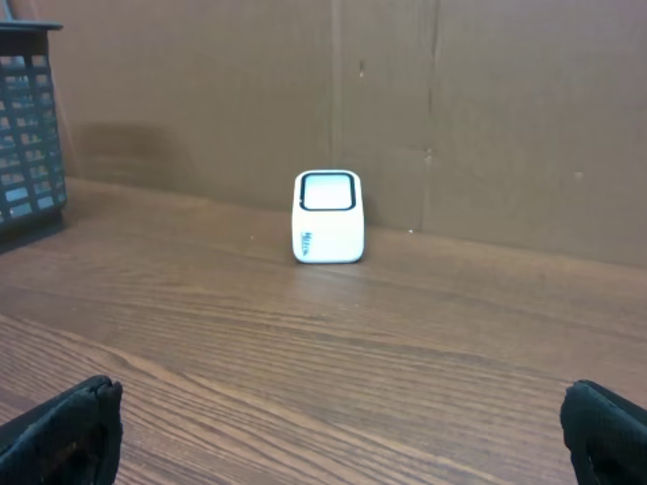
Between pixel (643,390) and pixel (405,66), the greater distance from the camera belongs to pixel (405,66).
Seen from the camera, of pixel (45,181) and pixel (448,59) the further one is pixel (45,181).
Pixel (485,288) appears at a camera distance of 49.3 centimetres.
